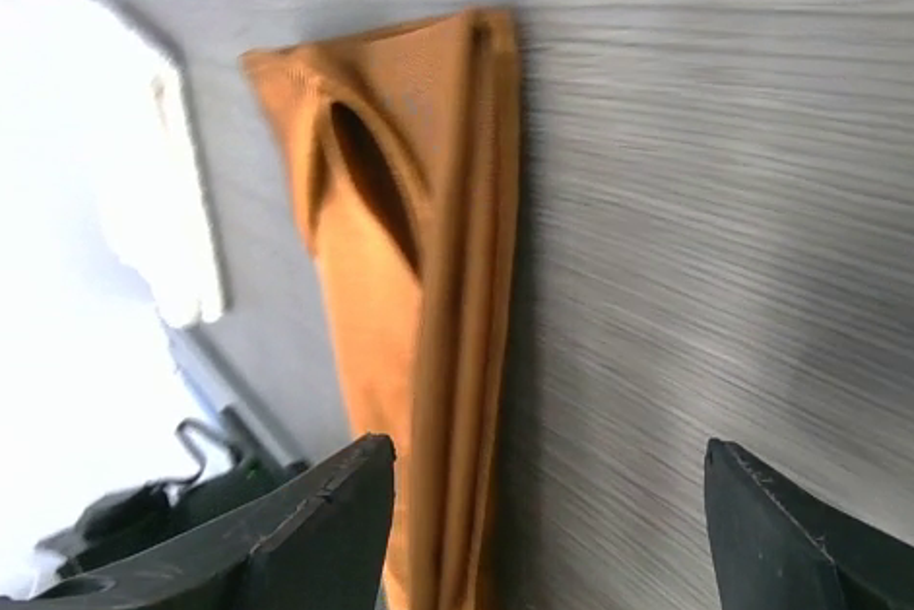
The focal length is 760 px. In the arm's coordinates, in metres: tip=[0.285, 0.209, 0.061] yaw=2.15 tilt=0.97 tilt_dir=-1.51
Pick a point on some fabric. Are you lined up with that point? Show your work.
Fabric: at (394, 121)
Spot straight below the gripper: (710, 384)
Error right in the picture ≈ -0.113 m
Error up in the picture ≈ 0.046 m
Picture right, in the arm's axes = (cos(yaw), sin(yaw)) = (cos(2.15), sin(2.15)) = (-0.547, 0.837)
Picture up, in the arm's axes = (-sin(yaw), cos(yaw)) = (-0.837, -0.547)
Move = error right × picture right + error up × picture up = -0.113 × (-0.547, 0.837) + 0.046 × (-0.837, -0.547) = (0.023, -0.120) m
New position = tip + move = (0.285, 0.209) + (0.023, -0.120) = (0.308, 0.089) m
Length of the move = √(0.023² + (-0.120)²) = 0.122 m
Lined up (within 0.02 m)? 0.122 ≥ 0.02, so no
